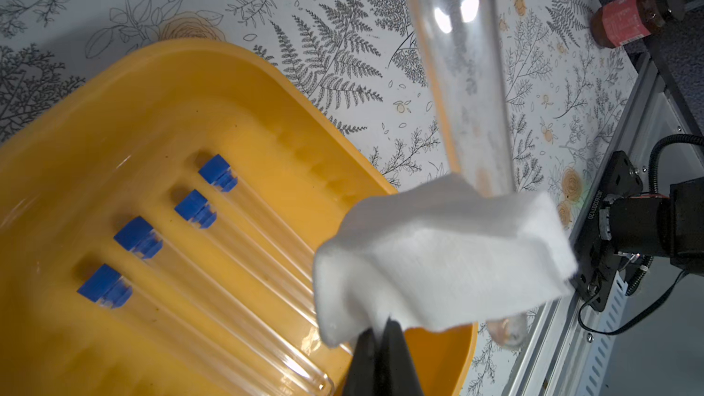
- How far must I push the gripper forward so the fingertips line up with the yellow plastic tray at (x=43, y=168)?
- The approach depth from the fingertips to the yellow plastic tray at (x=43, y=168) is about 50 millimeters.
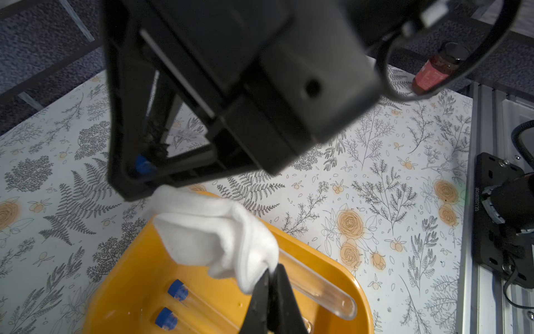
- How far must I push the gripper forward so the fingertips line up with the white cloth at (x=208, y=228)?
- The approach depth from the fingertips to the white cloth at (x=208, y=228) is about 9 millimeters.
